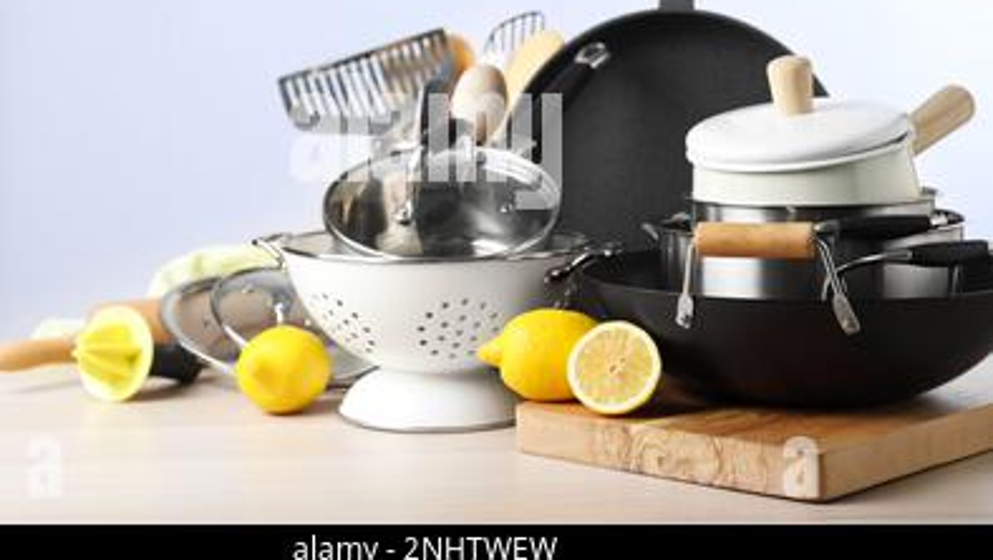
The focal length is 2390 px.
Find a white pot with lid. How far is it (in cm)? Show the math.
Pixel: (817, 147)
Edges: (689, 157), (971, 117)
Size in the image = √((971 - 689)² + (157 - 117)²) = 285 px
Physical size ≈ 19.5 cm
Distance = focal length · physical size / size in the image = 2390 · 19.5 / 285 = 163.5 cm
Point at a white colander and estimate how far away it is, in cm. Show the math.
Pixel: (422, 326)
Edges: (308, 311), (558, 301)
Size in the image = √((558 - 308)² + (311 - 301)²) = 250 px
Physical size ≈ 18.0 cm
Distance = focal length · physical size / size in the image = 2390 · 18.0 / 250 = 172.1 cm
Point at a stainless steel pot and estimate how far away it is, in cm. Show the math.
Pixel: (802, 256)
Edges: (661, 258), (961, 238)
Size in the image = √((961 - 661)² + (258 - 238)²) = 301 px
Physical size ≈ 20.2 cm
Distance = focal length · physical size / size in the image = 2390 · 20.2 / 301 = 160.4 cm
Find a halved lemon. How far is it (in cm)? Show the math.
Pixel: (613, 369)
Edges: (575, 397), (651, 339)
Size in the image = √((651 - 575)² + (397 - 339)²) = 96 px
Physical size ≈ 6.6 cm
Distance = focal length · physical size / size in the image = 2390 · 6.6 / 96 = 164.3 cm
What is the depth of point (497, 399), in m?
1.763
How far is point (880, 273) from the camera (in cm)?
162.3
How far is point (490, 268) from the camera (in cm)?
170.7
